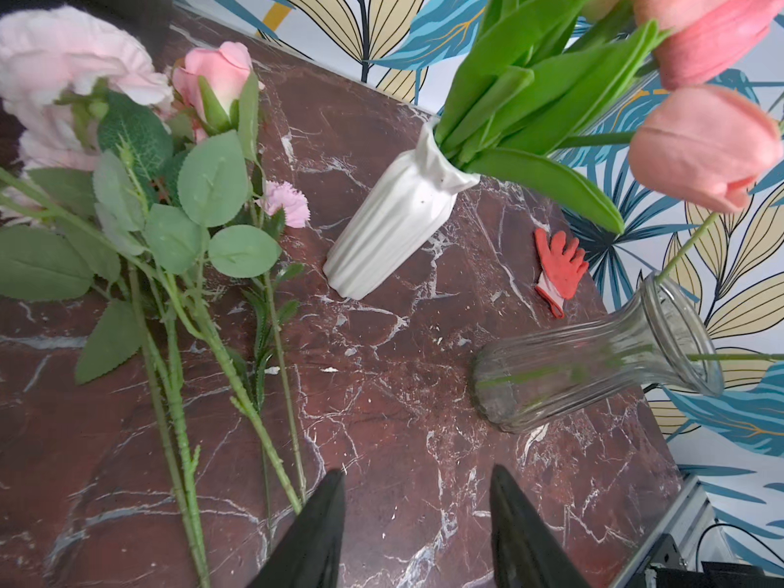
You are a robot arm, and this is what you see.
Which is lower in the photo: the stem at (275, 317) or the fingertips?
the fingertips
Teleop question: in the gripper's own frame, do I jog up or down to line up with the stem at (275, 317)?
down
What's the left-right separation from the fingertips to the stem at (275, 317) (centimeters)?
left by 11.4 cm
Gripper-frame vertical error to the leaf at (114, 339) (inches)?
down by 1.6 in
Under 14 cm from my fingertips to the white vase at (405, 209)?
no
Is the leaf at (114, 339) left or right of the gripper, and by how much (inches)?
left by 8.1 in
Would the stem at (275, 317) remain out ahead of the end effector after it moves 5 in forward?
yes
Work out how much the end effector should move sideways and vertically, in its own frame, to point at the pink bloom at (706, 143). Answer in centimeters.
right by 10.1 cm and up by 8.0 cm
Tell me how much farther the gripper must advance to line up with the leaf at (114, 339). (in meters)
0.124 m
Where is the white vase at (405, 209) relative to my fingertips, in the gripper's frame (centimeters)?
left by 0.8 cm, up by 3.0 cm and forward by 17.9 cm
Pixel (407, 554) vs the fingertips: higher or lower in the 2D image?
lower
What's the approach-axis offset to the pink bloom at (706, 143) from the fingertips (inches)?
2.4 in
